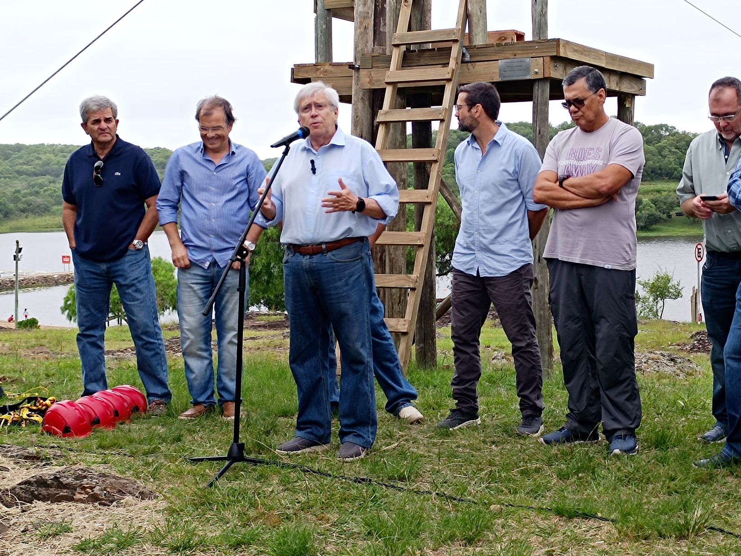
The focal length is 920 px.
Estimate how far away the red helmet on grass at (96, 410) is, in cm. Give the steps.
Edges: (88, 395), (108, 428)
True span parallel to the image plane ≈ 25.5 cm
Apparent span = √((108 − 88)² + (428 − 395)²) = 39 px
Depth = focal length × true span ÷ apparent span = 920 × 25.5 ÷ 39 = 601.5 cm
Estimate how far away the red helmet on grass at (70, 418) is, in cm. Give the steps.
Edges: (42, 427), (92, 427)
True span parallel to the image plane ≈ 32.1 cm
Apparent span = 92 − 42 = 50 px
Depth = focal length × true span ÷ apparent span = 920 × 32.1 ÷ 50 = 590.6 cm
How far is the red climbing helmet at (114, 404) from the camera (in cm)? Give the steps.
Edges: (101, 390), (129, 420)
True span parallel to the image plane ≈ 27.5 cm
Apparent span = √((129 − 101)² + (420 − 390)²) = 41 px
Depth = focal length × true span ÷ apparent span = 920 × 27.5 ÷ 41 = 617.1 cm
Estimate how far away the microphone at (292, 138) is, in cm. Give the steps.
Edges: (272, 148), (307, 127)
True span parallel to the image plane ≈ 21.6 cm
Apparent span = √((307 − 272)² + (148 − 127)²) = 41 px
Depth = focal length × true span ÷ apparent span = 920 × 21.6 ÷ 41 = 484.7 cm
